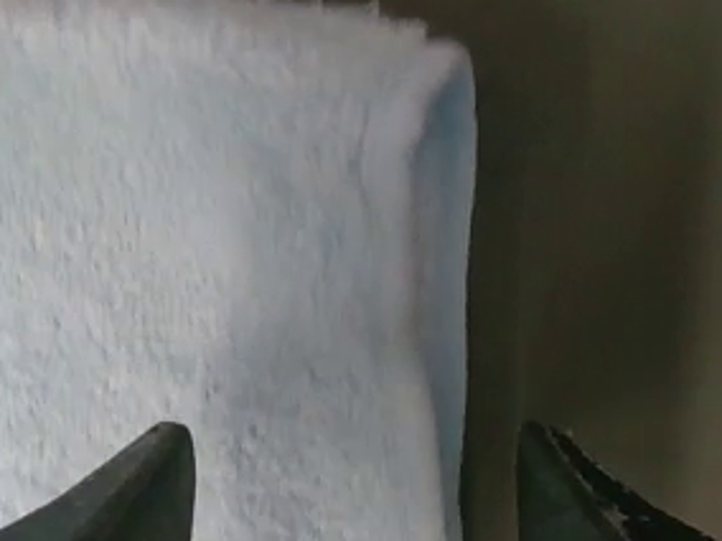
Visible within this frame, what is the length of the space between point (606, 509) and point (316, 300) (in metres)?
0.063

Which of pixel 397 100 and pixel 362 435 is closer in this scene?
pixel 397 100

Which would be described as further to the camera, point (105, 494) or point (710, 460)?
point (710, 460)

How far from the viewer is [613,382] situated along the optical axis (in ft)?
0.484

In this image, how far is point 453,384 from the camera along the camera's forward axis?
0.153 metres

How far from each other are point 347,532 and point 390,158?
0.064 metres

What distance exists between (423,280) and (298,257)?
0.78 inches

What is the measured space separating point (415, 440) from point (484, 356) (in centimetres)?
1.7

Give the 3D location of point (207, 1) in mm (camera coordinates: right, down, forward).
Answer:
(-22, -39, 148)

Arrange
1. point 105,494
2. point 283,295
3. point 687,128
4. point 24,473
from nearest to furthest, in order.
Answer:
point 105,494
point 687,128
point 283,295
point 24,473

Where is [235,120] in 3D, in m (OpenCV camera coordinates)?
(-0.019, -0.022, 0.149)

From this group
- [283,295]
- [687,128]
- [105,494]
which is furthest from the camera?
[283,295]

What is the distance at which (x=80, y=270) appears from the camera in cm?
16.6

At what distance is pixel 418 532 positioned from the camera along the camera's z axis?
6.28 inches

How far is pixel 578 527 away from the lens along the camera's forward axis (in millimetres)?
106

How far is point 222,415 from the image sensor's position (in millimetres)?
166

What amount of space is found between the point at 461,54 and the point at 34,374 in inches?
3.69

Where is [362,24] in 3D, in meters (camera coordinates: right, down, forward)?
(0.000, -0.034, 0.141)

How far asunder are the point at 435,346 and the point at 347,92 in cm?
4.0

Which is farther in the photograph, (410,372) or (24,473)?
(24,473)

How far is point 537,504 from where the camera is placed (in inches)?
5.12

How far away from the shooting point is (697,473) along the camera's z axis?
0.485ft

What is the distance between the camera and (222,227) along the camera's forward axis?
0.156 meters
